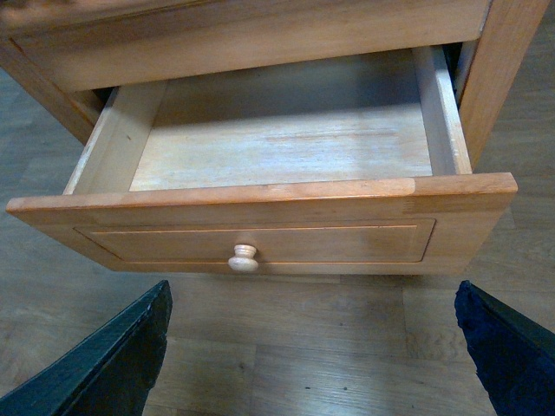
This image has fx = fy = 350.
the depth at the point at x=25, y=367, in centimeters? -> ~68.2 cm
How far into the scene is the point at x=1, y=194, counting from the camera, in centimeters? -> ~99.3 cm
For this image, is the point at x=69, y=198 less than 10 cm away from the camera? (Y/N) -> N
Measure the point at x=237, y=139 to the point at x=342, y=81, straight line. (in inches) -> ~5.9 in
